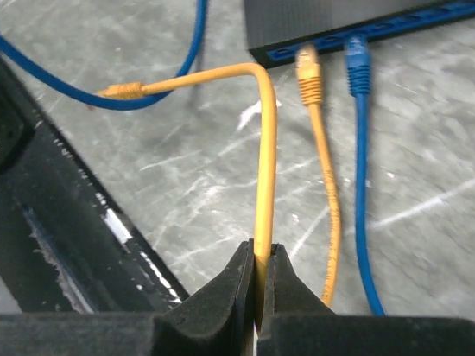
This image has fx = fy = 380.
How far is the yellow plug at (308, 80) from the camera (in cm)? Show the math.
Physical span ≈ 3.4 cm
Edge pixels: (307, 45), (309, 104)
Span in the image = √((309 − 307)² + (104 − 45)²) = 59 px
Depth = focal length × physical span ÷ span in the image = 380 × 3.4 ÷ 59 = 21.9 cm
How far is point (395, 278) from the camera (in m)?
0.210
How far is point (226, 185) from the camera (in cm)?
24.9
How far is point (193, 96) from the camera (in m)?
0.261
